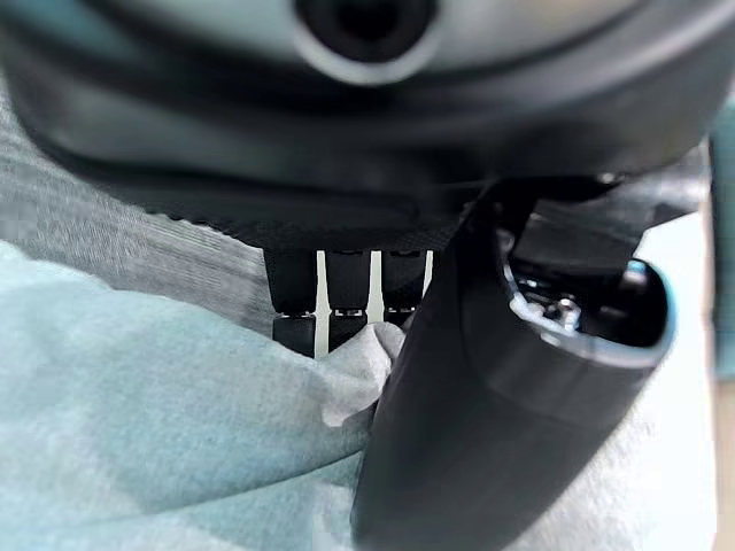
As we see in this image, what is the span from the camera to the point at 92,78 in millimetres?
46

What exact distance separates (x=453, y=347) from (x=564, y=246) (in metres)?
0.029

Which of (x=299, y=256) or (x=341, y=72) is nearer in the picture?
(x=341, y=72)

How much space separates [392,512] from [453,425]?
33mm

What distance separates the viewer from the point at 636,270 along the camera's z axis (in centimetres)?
6.8

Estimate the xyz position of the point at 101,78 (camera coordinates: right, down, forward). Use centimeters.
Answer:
(-3.8, -2.8, 4.6)

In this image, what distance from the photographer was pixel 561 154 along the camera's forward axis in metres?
0.053

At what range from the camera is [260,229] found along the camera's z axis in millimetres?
76

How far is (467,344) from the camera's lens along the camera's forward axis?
70 mm

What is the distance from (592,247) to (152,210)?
80 mm

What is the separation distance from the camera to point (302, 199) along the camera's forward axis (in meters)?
0.063

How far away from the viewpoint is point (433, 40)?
0.043 m

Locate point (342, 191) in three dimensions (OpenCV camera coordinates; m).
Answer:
(-0.007, -0.017, 0.060)

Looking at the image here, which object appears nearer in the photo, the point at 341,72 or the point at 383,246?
the point at 341,72

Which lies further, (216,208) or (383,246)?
(383,246)

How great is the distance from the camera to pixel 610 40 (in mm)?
43

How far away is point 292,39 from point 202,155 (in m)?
0.023
